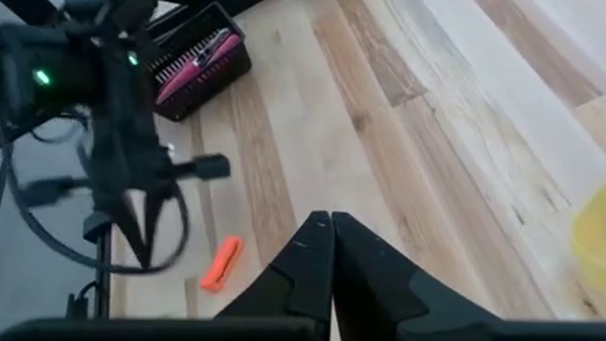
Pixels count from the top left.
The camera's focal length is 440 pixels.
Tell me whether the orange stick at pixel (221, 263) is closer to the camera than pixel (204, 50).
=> yep
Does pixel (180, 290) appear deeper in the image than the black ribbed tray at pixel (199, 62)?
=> nope
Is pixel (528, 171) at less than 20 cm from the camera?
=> nope
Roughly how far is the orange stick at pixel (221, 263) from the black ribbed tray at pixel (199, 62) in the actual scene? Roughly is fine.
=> about 0.26 m
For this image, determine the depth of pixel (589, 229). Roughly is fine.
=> about 0.31 m
